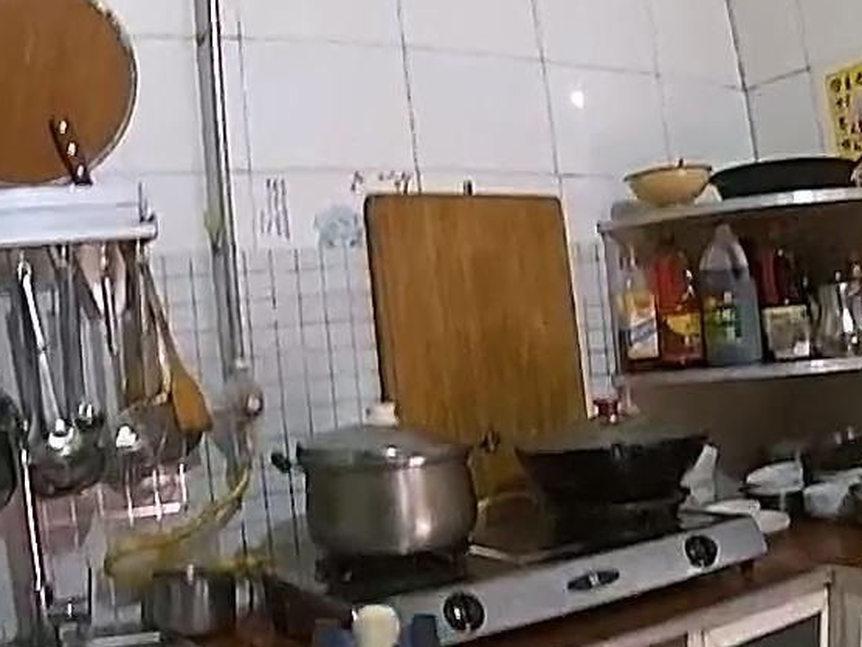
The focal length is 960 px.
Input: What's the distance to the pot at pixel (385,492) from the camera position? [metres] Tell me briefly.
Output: The z-distance from the camera to the pot at pixel (385,492) is 1.261 m.
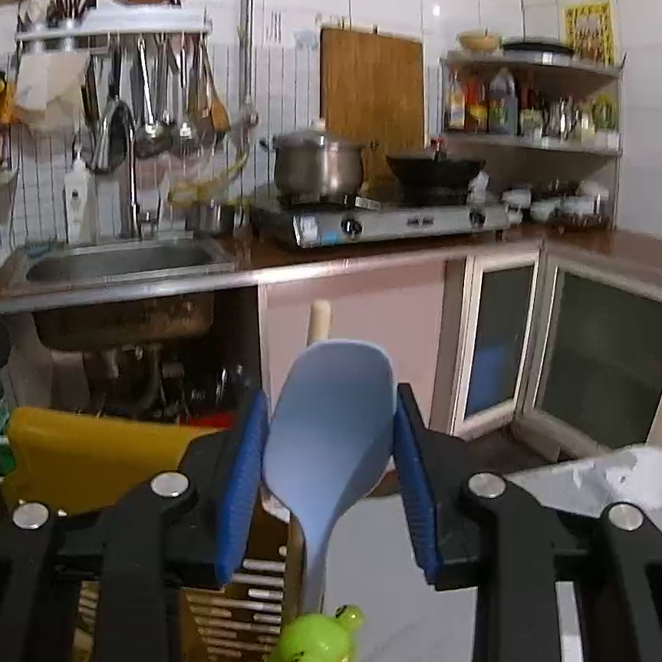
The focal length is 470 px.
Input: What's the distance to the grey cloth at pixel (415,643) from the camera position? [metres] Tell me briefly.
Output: The z-distance from the camera to the grey cloth at pixel (415,643) is 0.202 m.
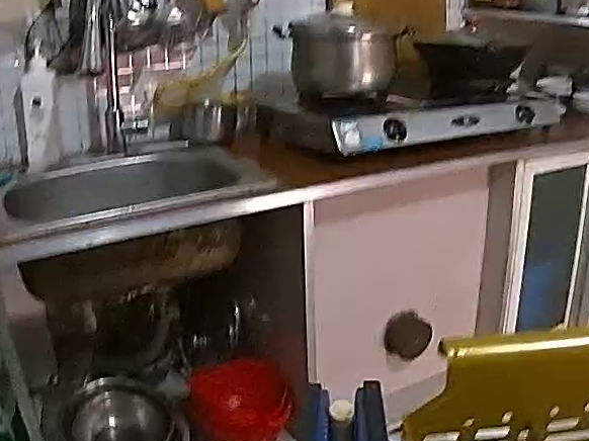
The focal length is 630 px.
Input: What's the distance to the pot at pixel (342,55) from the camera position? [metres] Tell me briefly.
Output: The z-distance from the camera to the pot at pixel (342,55) is 1.285 m.
